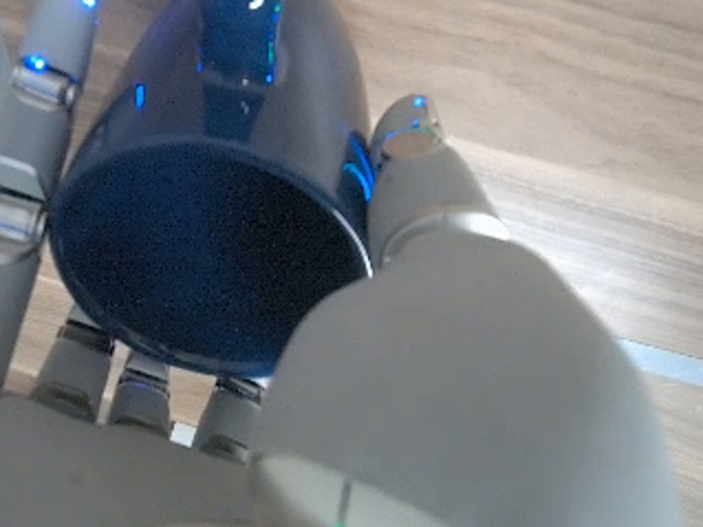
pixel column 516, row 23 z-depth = 18.5 centimeters
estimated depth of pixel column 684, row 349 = 28.8 centimeters
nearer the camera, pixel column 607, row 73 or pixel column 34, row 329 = pixel column 607, row 73
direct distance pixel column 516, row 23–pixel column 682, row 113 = 6.6 centimeters
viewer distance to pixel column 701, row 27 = 18.5 centimeters
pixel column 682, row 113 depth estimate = 20.4 centimeters
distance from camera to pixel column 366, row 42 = 18.9 centimeters
